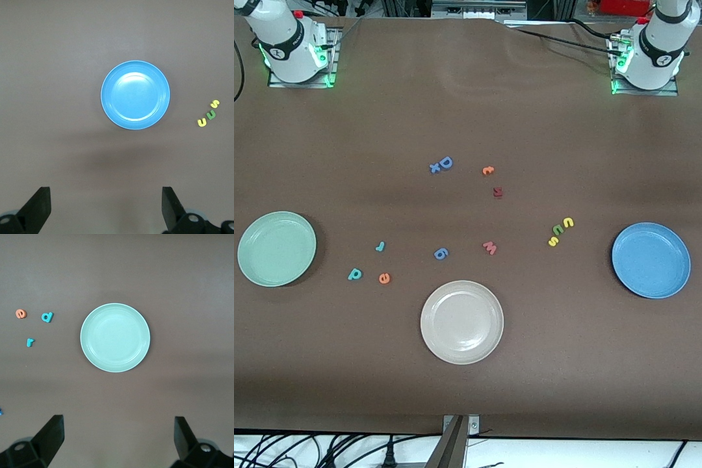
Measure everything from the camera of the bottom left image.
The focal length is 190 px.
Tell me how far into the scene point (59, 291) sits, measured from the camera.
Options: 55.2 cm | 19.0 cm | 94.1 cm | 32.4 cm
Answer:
55.2 cm
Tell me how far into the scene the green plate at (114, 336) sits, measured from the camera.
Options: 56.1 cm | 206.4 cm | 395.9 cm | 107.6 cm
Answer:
56.1 cm
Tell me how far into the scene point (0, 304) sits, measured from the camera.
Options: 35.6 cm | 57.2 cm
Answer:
57.2 cm
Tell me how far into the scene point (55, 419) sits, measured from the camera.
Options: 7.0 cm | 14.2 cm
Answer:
14.2 cm
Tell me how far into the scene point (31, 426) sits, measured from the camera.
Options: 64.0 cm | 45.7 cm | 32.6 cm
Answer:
64.0 cm
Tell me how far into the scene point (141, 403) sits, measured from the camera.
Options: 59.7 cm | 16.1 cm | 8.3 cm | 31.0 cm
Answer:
59.7 cm
